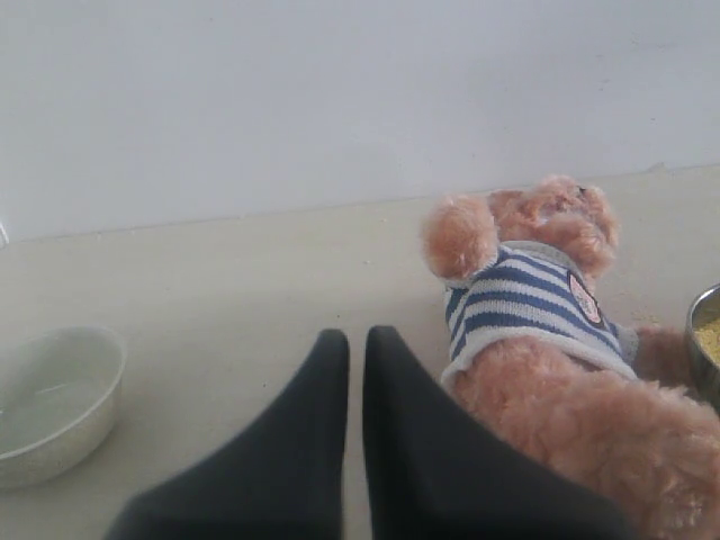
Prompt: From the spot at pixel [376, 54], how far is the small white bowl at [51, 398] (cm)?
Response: 48.9 centimeters

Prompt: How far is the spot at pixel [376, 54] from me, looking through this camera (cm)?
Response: 66.2 centimeters

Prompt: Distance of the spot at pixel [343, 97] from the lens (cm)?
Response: 68.7 centimeters

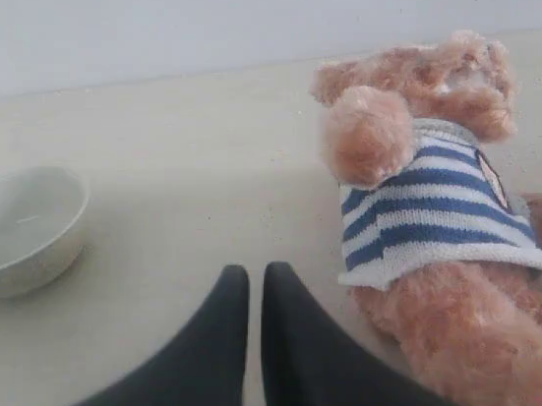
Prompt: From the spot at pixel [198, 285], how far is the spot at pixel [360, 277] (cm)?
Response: 14.5 centimeters

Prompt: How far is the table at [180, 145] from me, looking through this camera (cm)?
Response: 54.8 centimeters

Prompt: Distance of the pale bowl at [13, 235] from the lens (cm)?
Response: 42.3 centimeters

